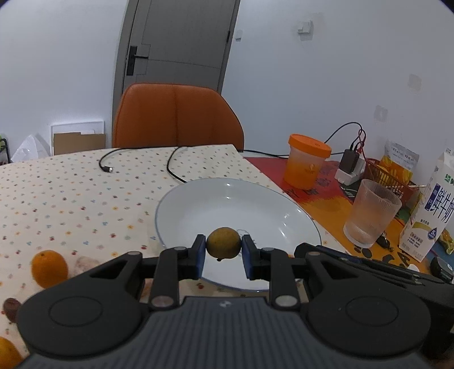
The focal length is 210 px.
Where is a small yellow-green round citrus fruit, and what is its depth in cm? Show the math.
Pixel: (223, 246)
Endpoints: (220, 227), (226, 258)
Size in pixels = sqrt((226 - 220)^2 + (258 - 227)^2) = 32 px
Actual size ≈ 2.2 cm
Depth = focal length * actual size / size in pixels = 210 * 2.2 / 32 = 14.4 cm
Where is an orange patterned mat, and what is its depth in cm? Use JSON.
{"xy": [326, 204], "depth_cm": 42.5}
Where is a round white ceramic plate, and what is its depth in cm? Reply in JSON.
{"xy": [227, 199], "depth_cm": 32.6}
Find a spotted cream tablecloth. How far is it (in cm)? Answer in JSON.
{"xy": [71, 199], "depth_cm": 26.9}
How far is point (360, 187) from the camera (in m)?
0.303
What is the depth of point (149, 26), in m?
1.139
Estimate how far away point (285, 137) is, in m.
1.121
